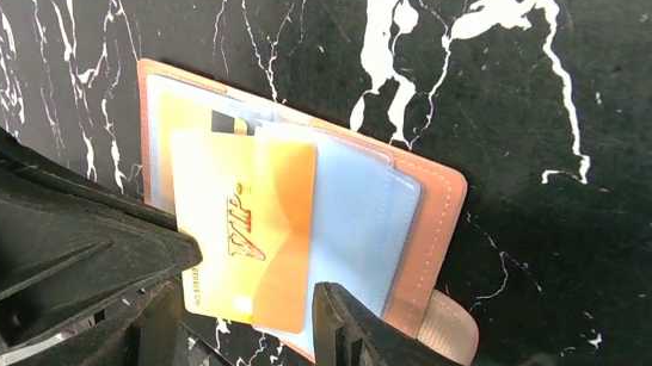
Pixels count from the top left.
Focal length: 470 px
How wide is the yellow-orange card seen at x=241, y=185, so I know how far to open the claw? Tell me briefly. The yellow-orange card seen at x=241, y=185 measures 53 millimetres across.
